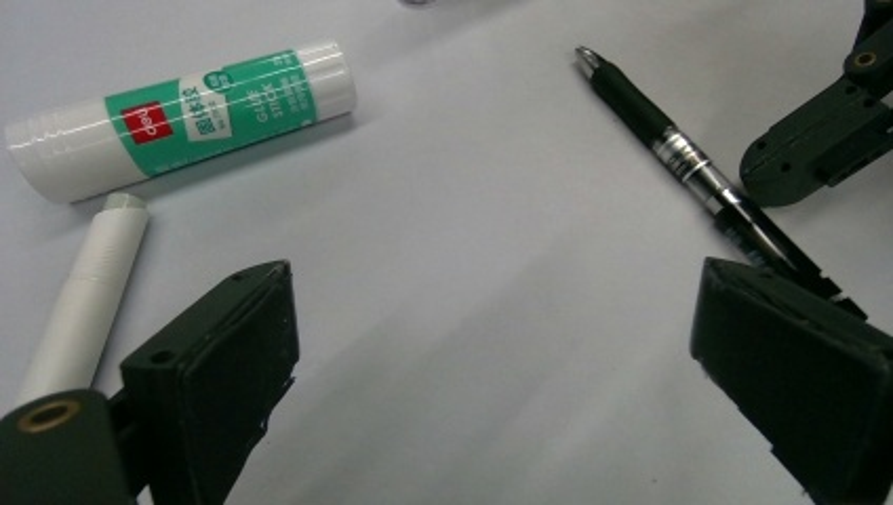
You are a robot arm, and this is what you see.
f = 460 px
### From where this photo was taken, how far away is the glue stick at 110,142? Use cm.
13.1

### open gripper how much for the glue stick at 110,142? Use cm.
2.4

### nearer the camera? the white cylinder at 83,318 or the black pen at 774,253
white cylinder

